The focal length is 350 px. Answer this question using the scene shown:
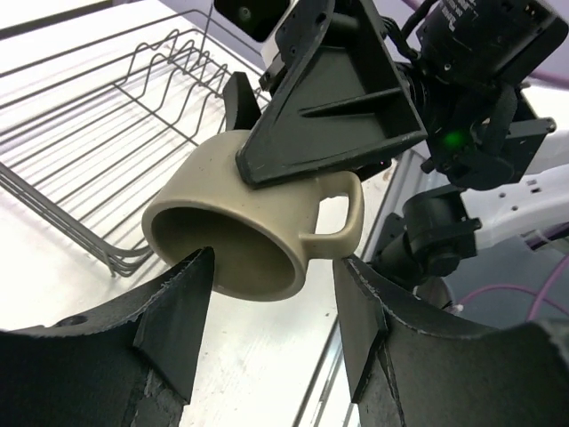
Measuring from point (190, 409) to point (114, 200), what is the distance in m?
0.240

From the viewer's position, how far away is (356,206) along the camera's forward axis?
0.430 ft

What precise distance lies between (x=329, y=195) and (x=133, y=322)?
95mm

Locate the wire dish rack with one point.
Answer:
[99,116]

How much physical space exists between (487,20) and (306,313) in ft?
1.085

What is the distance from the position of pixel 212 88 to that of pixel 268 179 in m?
0.508

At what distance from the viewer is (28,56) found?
18.16 inches

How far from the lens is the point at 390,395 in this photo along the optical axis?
3.00 inches

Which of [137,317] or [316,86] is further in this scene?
[316,86]

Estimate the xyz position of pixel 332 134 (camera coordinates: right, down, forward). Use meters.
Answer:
(0.017, -0.033, 0.141)

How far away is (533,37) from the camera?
19.2cm

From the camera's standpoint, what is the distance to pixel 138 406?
7.8 centimetres

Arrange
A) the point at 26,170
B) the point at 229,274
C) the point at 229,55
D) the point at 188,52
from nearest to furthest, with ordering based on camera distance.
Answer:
the point at 229,274 → the point at 26,170 → the point at 188,52 → the point at 229,55

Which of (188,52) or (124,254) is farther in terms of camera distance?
(188,52)

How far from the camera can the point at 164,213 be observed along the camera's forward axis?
0.142m

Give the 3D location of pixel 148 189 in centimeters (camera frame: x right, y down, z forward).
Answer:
(-17.3, -3.2, 42.1)

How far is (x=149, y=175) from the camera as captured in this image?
433mm

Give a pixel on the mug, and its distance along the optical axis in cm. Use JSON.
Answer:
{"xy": [241, 241], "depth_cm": 16.4}

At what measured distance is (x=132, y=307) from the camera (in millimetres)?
85
